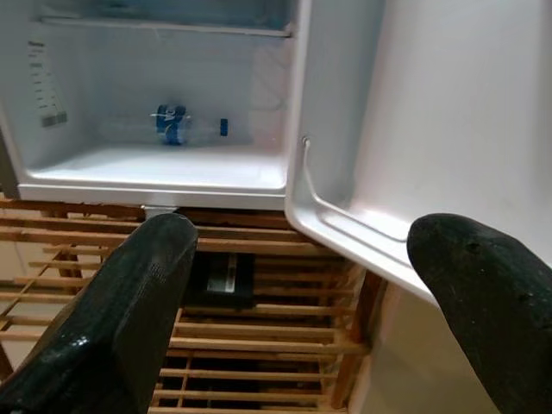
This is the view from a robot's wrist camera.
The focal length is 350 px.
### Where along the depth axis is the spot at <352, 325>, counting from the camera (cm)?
approx. 55.4 cm

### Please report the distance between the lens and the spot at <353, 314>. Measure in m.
approx. 0.547 m

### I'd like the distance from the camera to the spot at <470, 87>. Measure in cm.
approx. 23.8 cm

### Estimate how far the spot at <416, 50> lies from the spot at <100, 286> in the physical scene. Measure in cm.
approx. 27.3 cm

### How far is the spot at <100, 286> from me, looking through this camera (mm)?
approx. 63 mm

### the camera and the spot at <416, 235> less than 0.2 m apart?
yes

